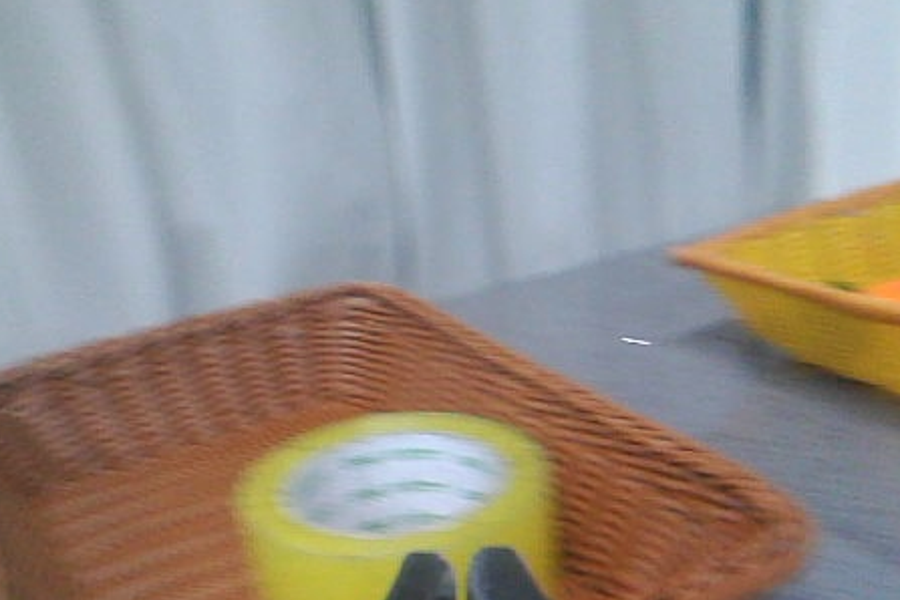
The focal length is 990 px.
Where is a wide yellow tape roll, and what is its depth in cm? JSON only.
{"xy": [363, 492], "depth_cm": 37.8}
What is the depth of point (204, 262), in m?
0.67
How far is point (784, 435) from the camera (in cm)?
49.3
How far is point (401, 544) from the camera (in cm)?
31.1
